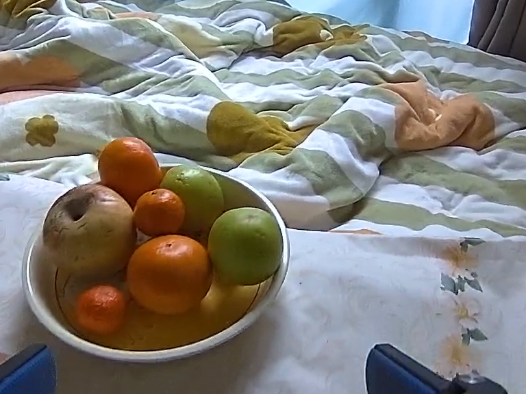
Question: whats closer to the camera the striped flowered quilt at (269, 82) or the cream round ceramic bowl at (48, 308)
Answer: the cream round ceramic bowl

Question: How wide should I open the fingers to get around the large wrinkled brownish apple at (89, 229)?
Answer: 6.6 cm

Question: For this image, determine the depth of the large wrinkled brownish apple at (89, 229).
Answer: 34.4 cm

